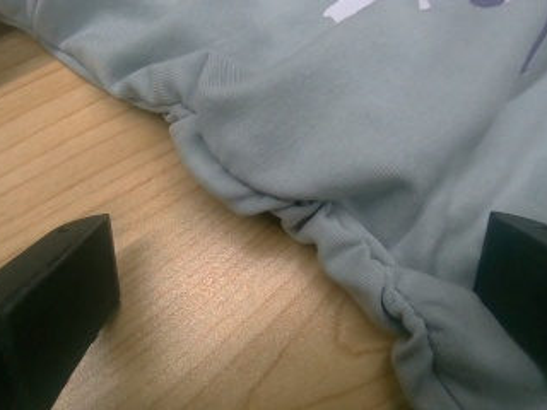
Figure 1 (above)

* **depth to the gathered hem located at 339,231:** 8.7 centimeters
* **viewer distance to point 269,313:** 9.8 centimeters
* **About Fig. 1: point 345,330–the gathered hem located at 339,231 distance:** 2.8 centimeters
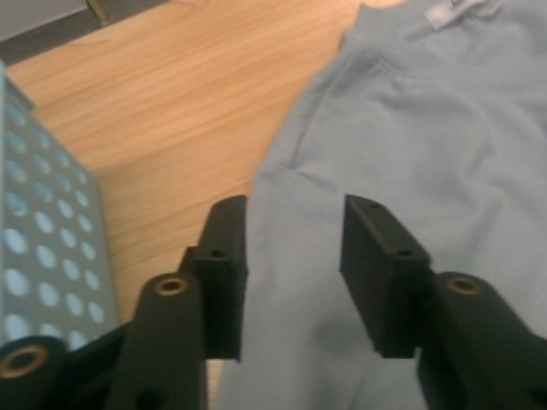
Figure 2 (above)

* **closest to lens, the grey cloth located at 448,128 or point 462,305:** Point 462,305
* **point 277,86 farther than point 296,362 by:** 6.7 centimeters
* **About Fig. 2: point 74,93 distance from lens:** 24.6 centimeters
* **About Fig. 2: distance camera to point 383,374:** 15.0 centimeters
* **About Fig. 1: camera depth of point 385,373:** 9.4 centimeters
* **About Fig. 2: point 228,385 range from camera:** 15.6 centimeters
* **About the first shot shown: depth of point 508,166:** 9.8 centimeters
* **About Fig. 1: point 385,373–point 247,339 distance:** 3.6 centimeters
